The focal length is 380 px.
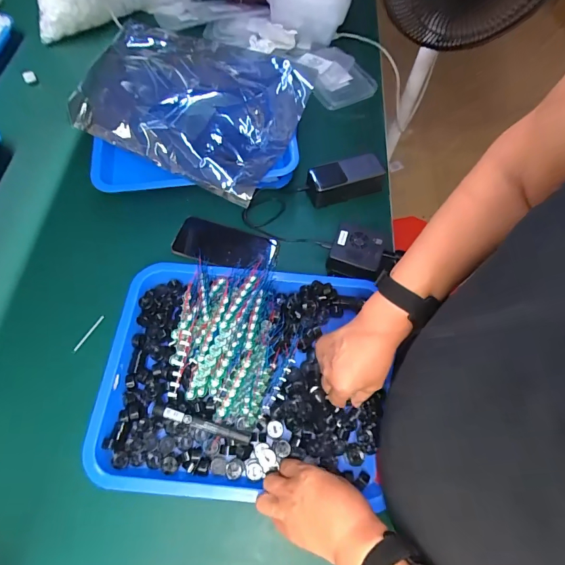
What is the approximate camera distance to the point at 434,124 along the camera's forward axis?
1.656 m

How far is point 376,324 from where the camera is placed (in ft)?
1.425

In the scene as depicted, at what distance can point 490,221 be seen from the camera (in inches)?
14.07

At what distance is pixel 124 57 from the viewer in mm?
599

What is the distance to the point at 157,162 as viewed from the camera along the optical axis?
0.594 metres

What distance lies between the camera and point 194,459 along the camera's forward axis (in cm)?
46.0

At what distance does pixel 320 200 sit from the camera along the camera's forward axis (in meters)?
0.670

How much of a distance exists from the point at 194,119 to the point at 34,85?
39.4cm

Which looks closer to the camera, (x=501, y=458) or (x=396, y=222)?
(x=501, y=458)

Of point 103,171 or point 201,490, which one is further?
point 103,171

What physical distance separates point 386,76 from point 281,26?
32.3cm

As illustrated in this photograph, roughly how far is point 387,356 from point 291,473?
0.547 feet

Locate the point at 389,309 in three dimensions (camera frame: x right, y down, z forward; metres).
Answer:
(0.121, 0.031, 0.428)

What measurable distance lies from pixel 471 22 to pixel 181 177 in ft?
1.880

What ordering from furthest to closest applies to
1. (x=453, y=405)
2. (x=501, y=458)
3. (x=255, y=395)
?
(x=255, y=395) → (x=453, y=405) → (x=501, y=458)

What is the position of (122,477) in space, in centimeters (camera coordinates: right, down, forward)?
(-18.6, 22.7, 44.0)

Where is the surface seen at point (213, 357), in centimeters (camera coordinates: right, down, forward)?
(-8.9, 9.6, 48.2)

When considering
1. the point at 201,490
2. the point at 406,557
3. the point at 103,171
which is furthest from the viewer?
the point at 103,171

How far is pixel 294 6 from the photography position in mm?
727

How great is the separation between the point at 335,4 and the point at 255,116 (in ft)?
1.119

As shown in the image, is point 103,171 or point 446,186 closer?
point 103,171

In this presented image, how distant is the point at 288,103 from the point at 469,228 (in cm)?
38.9

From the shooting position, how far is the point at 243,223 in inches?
25.05
